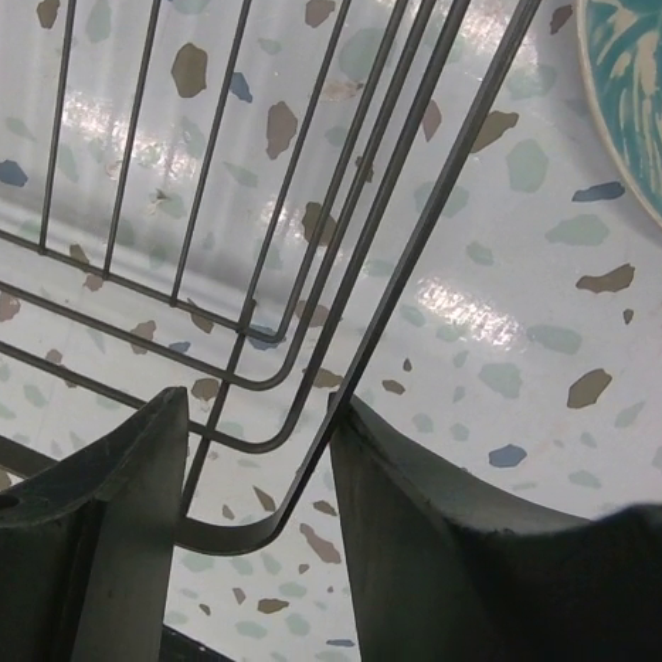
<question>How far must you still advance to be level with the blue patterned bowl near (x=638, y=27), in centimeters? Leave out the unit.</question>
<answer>9</answer>
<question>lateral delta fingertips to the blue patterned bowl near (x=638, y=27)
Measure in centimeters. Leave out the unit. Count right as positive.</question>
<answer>+11</answer>
